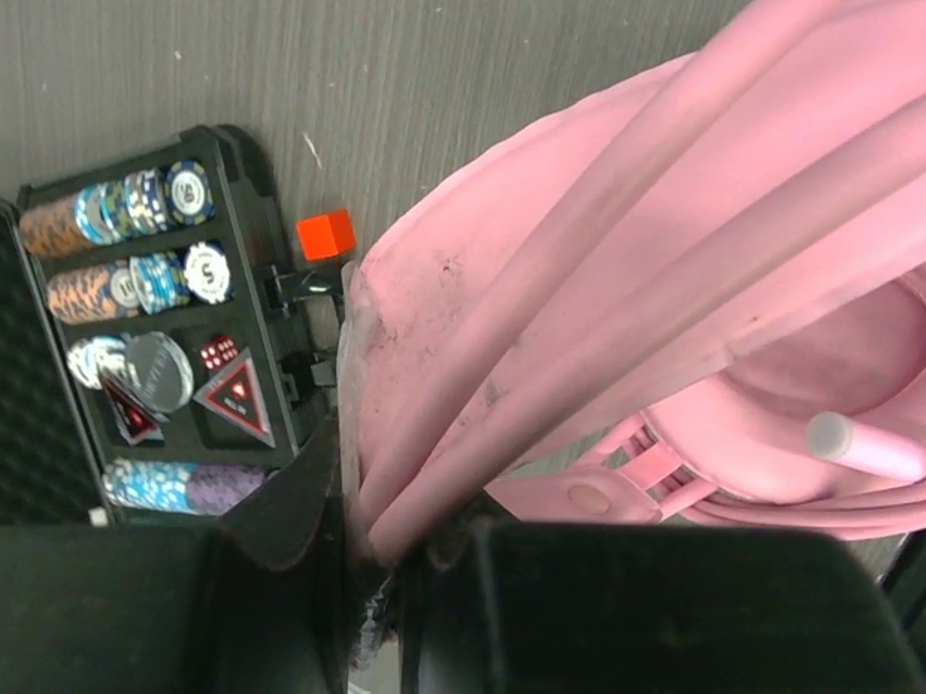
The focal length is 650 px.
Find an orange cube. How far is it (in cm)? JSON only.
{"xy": [324, 232], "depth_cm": 39.9}
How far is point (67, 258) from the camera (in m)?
0.473
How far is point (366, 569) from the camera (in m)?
0.093
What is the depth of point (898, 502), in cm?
17.0
